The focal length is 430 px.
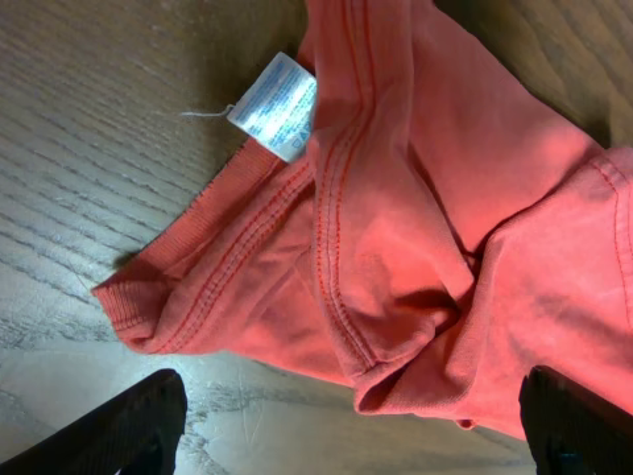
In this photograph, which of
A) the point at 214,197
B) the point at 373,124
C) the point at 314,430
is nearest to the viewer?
the point at 373,124

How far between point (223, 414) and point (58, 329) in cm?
7.9

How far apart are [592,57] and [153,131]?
19.9 centimetres

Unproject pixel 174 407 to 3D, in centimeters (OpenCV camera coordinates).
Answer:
(-3.0, 3.7, 9.5)

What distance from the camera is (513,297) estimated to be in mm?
195

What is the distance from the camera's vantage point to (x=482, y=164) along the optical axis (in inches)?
6.71

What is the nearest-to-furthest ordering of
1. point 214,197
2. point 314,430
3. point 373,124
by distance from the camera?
point 373,124, point 214,197, point 314,430

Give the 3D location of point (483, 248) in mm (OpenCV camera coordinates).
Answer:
(73, 5, 182)

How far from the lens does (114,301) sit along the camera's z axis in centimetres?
17.2

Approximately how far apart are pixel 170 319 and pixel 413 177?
0.348 feet

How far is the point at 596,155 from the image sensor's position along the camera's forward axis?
0.583ft

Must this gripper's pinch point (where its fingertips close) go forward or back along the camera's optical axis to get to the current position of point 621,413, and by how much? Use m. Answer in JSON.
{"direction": "back", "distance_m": 0.030}

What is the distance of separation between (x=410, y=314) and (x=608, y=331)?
4.51 inches

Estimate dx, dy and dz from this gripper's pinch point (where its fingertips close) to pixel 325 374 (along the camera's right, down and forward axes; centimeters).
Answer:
(-0.3, 2.9, 10.3)

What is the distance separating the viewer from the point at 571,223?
180 millimetres

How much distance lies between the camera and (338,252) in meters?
0.159

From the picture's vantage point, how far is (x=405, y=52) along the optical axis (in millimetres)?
151

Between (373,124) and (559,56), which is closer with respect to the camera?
(373,124)

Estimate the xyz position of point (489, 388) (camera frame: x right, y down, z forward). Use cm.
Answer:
(8.6, 7.5, 20.4)

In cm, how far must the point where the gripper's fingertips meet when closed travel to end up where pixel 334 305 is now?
7.3

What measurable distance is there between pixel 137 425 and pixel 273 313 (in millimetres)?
106

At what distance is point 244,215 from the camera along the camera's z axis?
6.66 inches

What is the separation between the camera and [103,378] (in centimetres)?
18.7

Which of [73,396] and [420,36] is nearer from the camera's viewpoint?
[420,36]

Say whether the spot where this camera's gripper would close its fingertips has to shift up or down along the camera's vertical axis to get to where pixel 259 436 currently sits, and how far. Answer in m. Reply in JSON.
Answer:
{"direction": "down", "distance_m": 0.063}

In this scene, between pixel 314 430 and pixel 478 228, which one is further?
pixel 314 430
